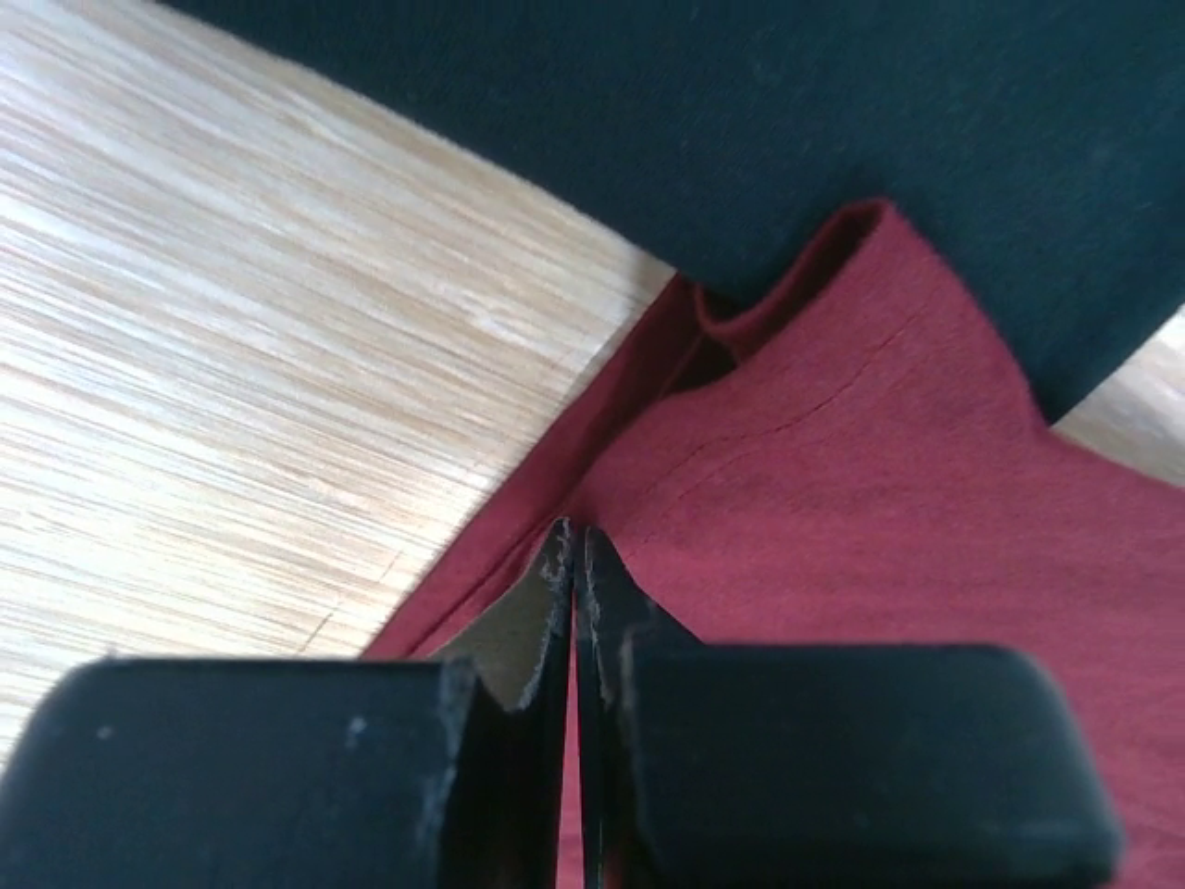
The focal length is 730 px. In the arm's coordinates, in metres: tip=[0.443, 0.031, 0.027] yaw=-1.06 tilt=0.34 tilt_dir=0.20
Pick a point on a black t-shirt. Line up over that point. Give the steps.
Black t-shirt: pixel (741, 130)
Spot straight below the gripper: (574, 516)
Gap right in the picture ≈ 0.024 m
Gap up in the picture ≈ 0.078 m
Picture right, in the arm's axes = (cos(yaw), sin(yaw)) = (cos(-1.06), sin(-1.06)) = (0.489, -0.872)
Picture up, in the arm's axes = (-sin(yaw), cos(yaw)) = (0.872, 0.489)
Move = gap right × picture right + gap up × picture up = 0.024 × (0.489, -0.872) + 0.078 × (0.872, 0.489) = (0.080, 0.017) m
Goal = tip + move = (0.443, 0.031) + (0.080, 0.017) = (0.523, 0.048) m
Distance to move = √(0.080² + 0.017²) = 0.082 m
Already lined up (within 0.02 m)? 0.082 ≥ 0.02, so no
